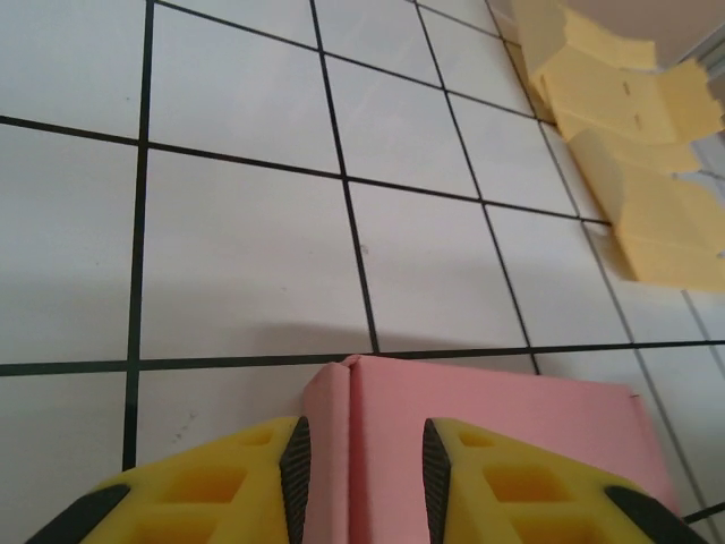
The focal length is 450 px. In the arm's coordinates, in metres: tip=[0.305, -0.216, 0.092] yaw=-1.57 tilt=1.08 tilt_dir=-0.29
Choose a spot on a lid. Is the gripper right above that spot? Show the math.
Lid: at (487, 409)
Where the gripper would land: (252, 480)
Gap right in the picture ≈ 0.072 m
Gap up in the picture ≈ 0.023 m
Picture right, in the arm's axes = (cos(yaw), sin(yaw)) = (cos(-1.57), sin(-1.57)) = (0.001, -1.000)
Picture up, in the arm's axes = (-sin(yaw), cos(yaw)) = (1.000, 0.001)
Move = gap right × picture right + gap up × picture up = 0.072 × (0.001, -1.000) + 0.023 × (1.000, 0.001) = (0.023, -0.072) m
Target = tip + move = (0.305, -0.216) + (0.023, -0.072) = (0.328, -0.288) m
Distance to move = √(0.023² + (-0.072)²) = 0.076 m
Lined up (within 0.02 m)? 0.076 ≥ 0.02, so no
